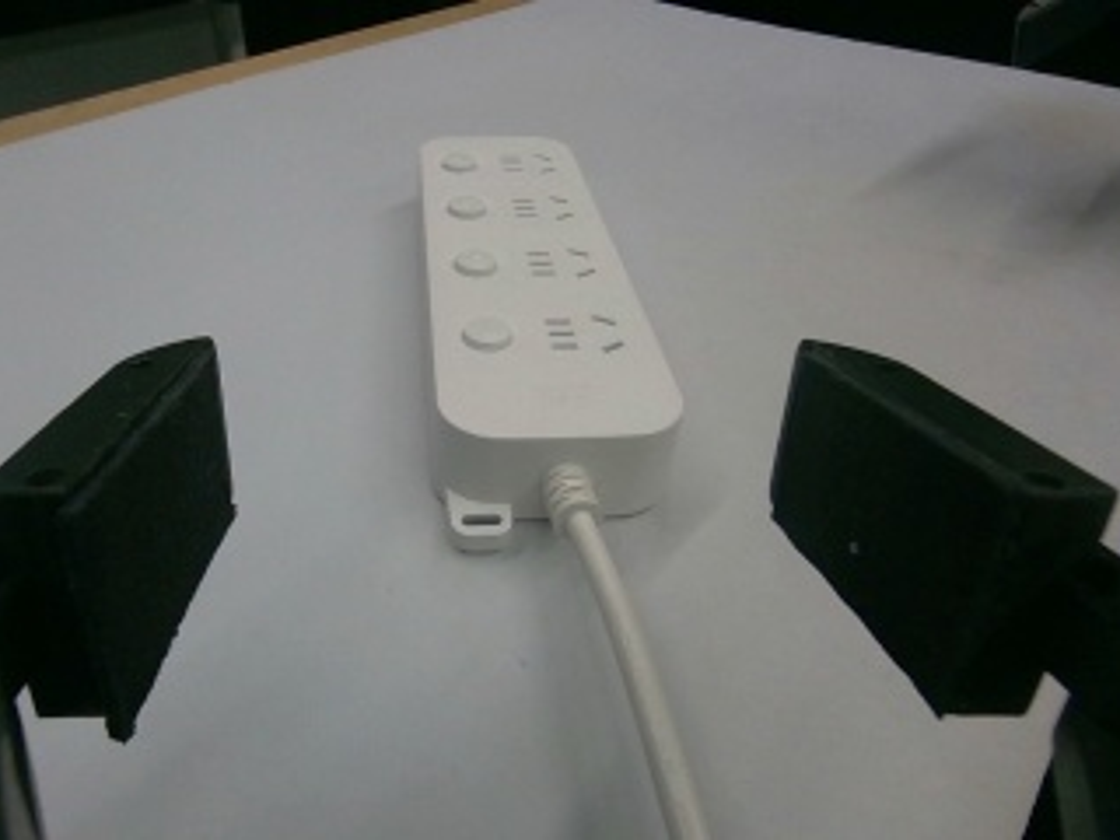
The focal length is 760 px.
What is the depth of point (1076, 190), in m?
0.390
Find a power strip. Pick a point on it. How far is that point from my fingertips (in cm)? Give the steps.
Where the fingertips would meet: at (485, 387), depth ≈ 10.8 cm
Power strip: at (547, 316), depth ≈ 23.7 cm
Ahead = object depth - fingertip depth = 23.7 - 10.8 = 12.9 cm
Right of the fingertips ≈ 2.5 cm
Down from the fingertips ≈ -2.8 cm
Distance = √(ahead² + right² + down²) = √(12.9² + 2.5² + (-2.8)²) = 13.4 cm
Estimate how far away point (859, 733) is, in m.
0.166
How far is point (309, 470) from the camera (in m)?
0.229
